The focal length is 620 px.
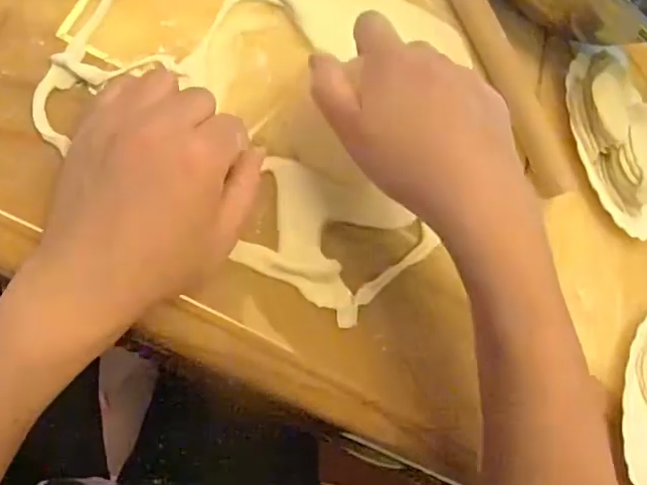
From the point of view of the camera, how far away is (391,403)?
361 mm

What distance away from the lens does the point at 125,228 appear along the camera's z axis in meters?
0.244

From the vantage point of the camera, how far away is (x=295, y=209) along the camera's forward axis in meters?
0.343

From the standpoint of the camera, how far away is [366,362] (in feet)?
1.161

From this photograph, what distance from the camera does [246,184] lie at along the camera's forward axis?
288mm

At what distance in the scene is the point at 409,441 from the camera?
368mm

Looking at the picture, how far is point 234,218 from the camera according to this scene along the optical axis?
0.279 meters

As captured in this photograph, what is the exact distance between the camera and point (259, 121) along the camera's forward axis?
34.7cm
